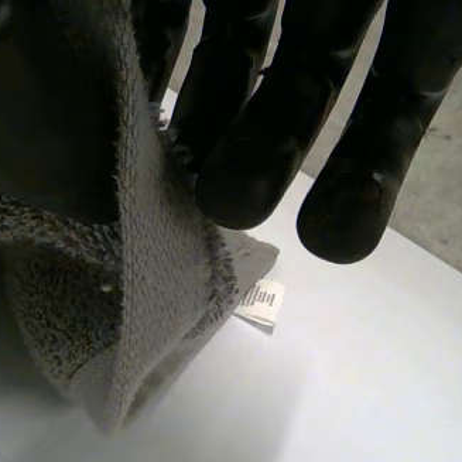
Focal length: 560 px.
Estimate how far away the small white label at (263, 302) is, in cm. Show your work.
Physical span ≈ 2.1 cm
Edge pixels: (246, 294), (279, 310)
Apparent span = sqrt((279 - 246)^2 + (310 - 294)^2) = 37 px
Depth = focal length * physical span / apparent span = 560 * 2.1 / 37 = 31.8 cm
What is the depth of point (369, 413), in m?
0.279
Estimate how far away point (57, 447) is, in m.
0.178
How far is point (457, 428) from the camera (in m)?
0.308
